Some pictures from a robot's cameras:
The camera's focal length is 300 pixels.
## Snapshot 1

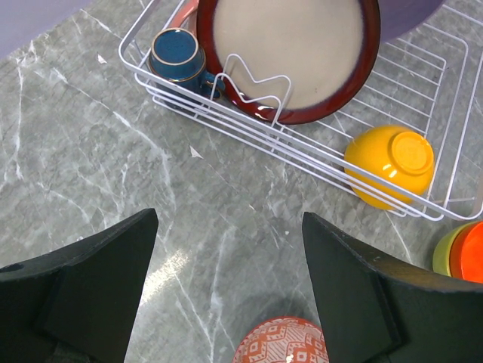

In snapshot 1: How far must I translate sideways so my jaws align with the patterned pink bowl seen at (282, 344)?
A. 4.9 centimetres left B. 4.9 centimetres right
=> B. 4.9 centimetres right
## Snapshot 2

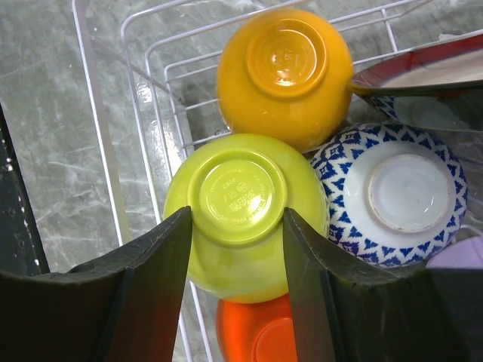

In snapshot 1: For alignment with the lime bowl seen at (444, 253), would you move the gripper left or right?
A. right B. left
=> A. right
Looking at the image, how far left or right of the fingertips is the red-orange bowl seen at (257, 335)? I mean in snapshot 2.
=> 1.2 centimetres right
